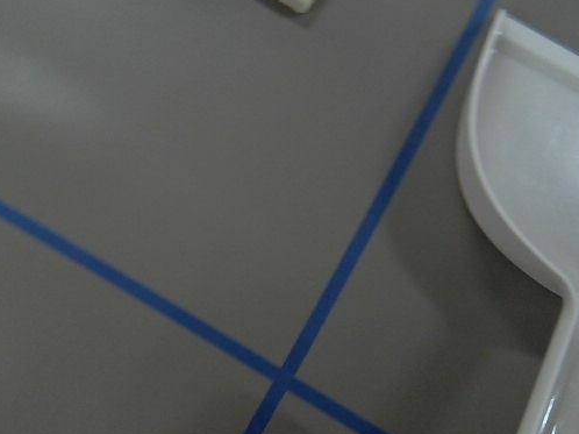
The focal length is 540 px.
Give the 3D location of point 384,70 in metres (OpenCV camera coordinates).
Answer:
(0.067, -0.103, 0.379)

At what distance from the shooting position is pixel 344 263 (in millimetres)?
363

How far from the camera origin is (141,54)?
0.381 m

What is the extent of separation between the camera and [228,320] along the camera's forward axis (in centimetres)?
35.5

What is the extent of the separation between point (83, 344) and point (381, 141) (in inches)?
9.47

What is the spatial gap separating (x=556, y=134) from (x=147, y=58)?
0.291 metres

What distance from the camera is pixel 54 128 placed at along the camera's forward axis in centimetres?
37.3

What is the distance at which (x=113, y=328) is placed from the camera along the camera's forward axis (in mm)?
353

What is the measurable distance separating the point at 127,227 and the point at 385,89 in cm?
20.2

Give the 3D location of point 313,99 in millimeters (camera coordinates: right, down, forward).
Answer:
(17, -82, 377)

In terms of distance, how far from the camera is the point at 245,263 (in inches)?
14.24

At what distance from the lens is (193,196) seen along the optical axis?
0.367 metres

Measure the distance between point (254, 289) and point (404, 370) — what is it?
110 mm

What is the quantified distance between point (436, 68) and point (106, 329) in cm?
28.7

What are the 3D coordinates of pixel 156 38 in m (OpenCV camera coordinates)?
(-0.096, -0.128, 0.383)

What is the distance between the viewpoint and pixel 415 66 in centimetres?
38.0

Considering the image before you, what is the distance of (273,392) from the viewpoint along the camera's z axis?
35.0cm

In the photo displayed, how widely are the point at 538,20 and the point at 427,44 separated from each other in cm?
8.2
